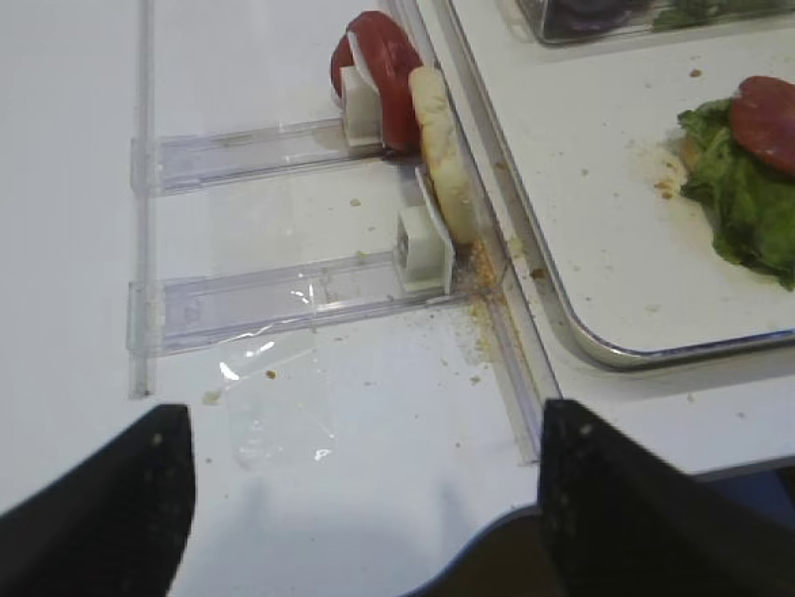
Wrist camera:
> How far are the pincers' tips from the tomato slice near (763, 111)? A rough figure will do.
13 inches.
